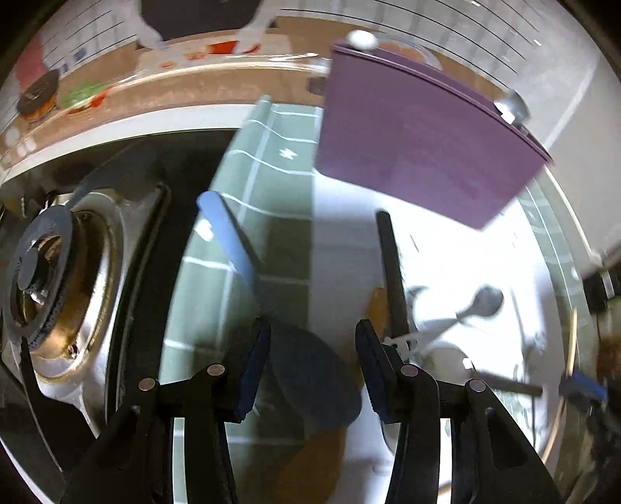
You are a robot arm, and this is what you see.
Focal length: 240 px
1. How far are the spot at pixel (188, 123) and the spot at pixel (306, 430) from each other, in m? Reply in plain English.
As the crow flies, the spot at pixel (188, 123) to the spot at pixel (306, 430) is 0.294 metres.
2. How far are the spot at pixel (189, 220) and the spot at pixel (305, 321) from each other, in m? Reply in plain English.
As the crow flies, the spot at pixel (189, 220) to the spot at pixel (305, 321) is 0.101 metres.
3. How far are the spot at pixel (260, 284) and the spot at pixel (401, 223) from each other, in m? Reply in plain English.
As the crow flies, the spot at pixel (260, 284) to the spot at pixel (401, 223) is 0.116 metres.
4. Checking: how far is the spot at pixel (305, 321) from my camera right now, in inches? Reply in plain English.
The camera is separated from the spot at pixel (305, 321) by 5.1 inches.
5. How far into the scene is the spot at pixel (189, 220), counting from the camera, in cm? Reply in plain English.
The distance between the lens and the spot at pixel (189, 220) is 14.5 centimetres.
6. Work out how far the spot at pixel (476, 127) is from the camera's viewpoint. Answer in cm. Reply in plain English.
The spot at pixel (476, 127) has a depth from the camera of 10.8 centimetres.
